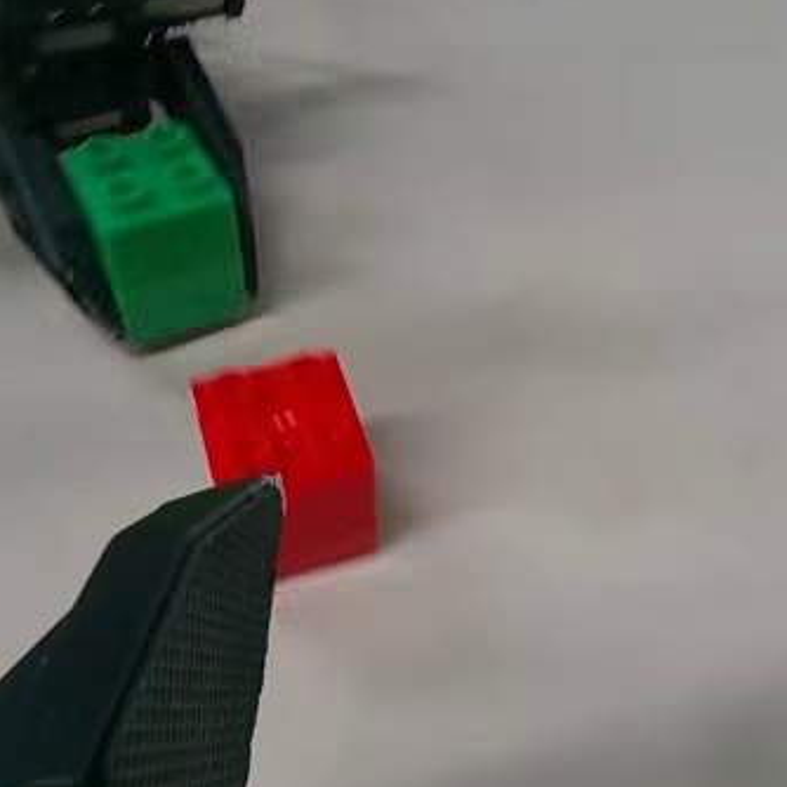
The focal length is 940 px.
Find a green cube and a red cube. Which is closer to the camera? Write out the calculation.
Green cube: pixel (149, 189), depth ≈ 21.2 cm
Red cube: pixel (286, 420), depth ≈ 18.4 cm
Comparison: 18.4 < 21.2
Closer to the camera: red cube
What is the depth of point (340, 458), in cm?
18.0
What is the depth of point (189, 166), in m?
0.219
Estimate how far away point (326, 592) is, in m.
0.198
